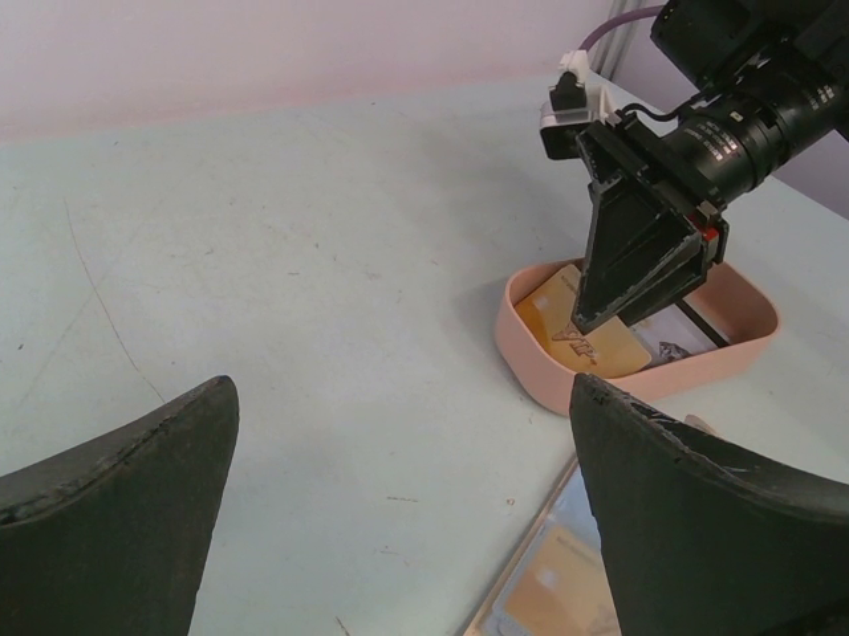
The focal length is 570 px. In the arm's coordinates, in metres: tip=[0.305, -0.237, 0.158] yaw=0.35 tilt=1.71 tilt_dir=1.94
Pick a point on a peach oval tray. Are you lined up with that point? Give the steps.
Peach oval tray: pixel (728, 301)
Going straight down, the gripper lands at: (358, 609)
Error right in the image ≈ 0.251 m
Error up in the image ≈ 0.211 m
Image right, in the arm's axes = (cos(yaw), sin(yaw)) = (cos(0.35), sin(0.35)) = (0.939, 0.343)
Image up, in the arm's axes = (-sin(yaw), cos(yaw)) = (-0.343, 0.939)
Move = error right * image right + error up * image up = 0.251 * (0.939, 0.343) + 0.211 * (-0.343, 0.939) = (0.163, 0.284) m
New position = tip + move = (0.305, -0.237) + (0.163, 0.284) = (0.468, 0.047) m
Length of the move = sqrt(0.163^2 + 0.284^2) = 0.327 m
Lined up (within 0.02 m)? 0.327 >= 0.02, so no
